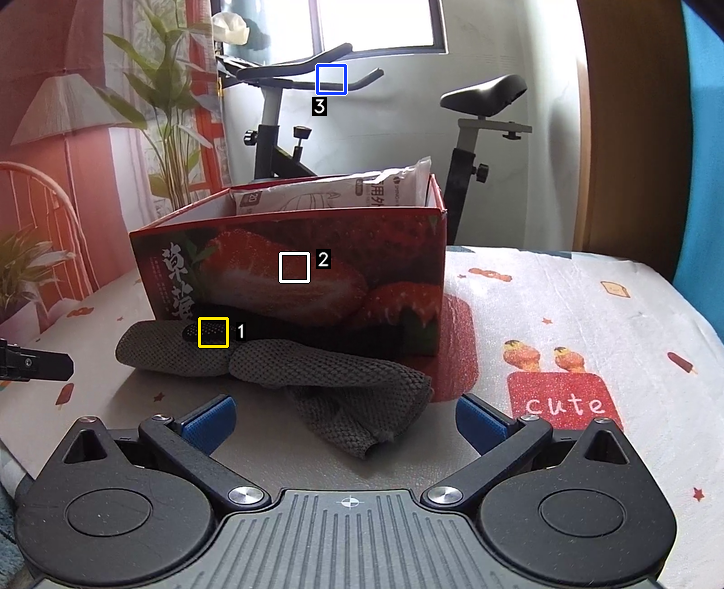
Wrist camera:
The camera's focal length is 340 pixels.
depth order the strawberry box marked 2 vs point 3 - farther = Point 3
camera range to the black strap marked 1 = 10.0 inches
